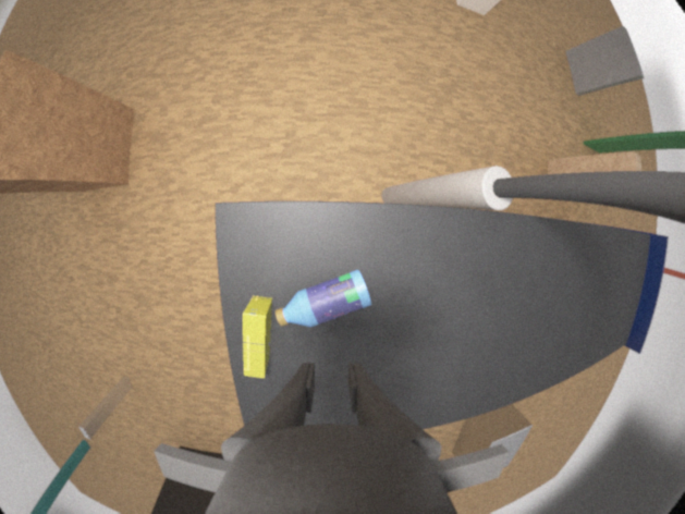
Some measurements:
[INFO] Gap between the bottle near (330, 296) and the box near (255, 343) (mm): 10
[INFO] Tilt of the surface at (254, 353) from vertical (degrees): 90
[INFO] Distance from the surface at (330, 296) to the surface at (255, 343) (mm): 143
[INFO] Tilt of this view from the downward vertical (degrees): 13
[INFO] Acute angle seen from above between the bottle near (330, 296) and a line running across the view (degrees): 19
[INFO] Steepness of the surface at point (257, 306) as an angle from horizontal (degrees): 90
